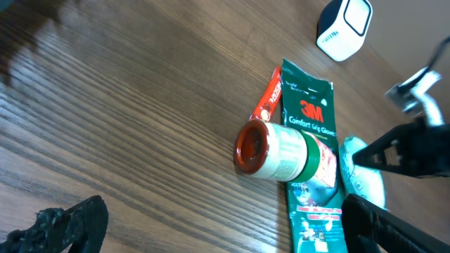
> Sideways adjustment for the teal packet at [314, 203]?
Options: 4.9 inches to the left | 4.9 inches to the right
4.9 inches to the right
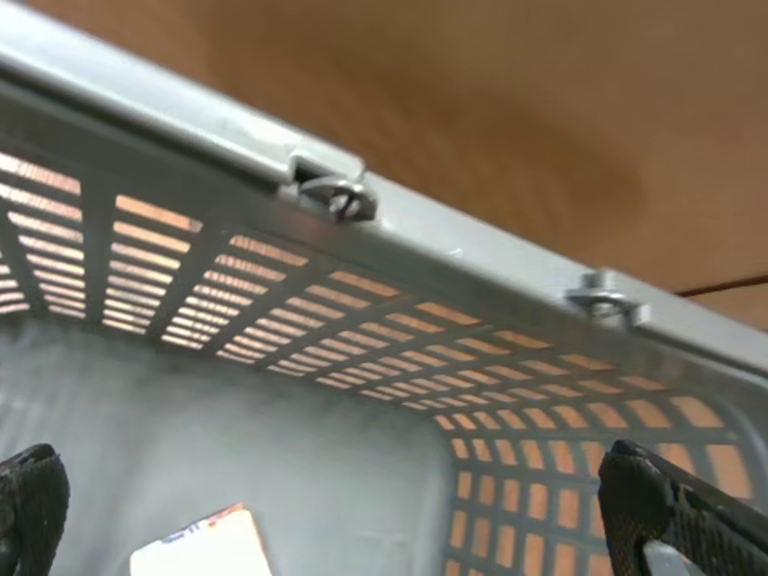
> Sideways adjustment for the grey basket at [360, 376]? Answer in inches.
0.6 inches to the right.
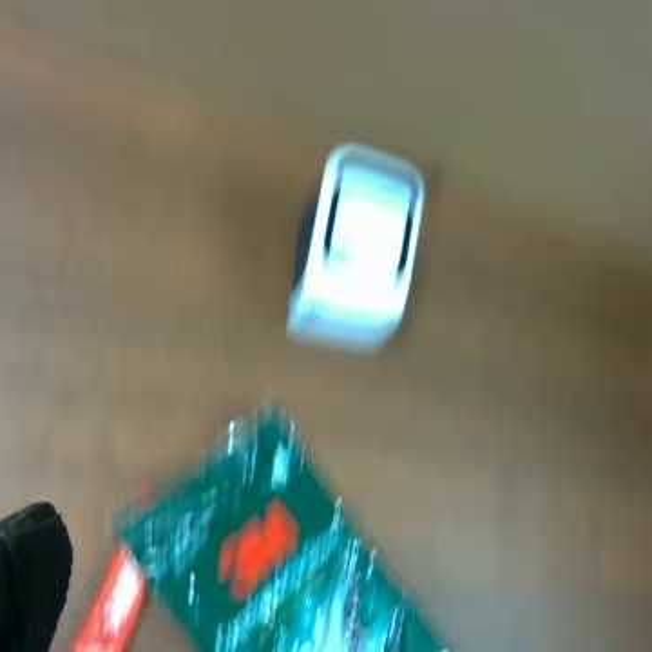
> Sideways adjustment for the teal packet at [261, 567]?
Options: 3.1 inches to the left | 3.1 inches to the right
3.1 inches to the left
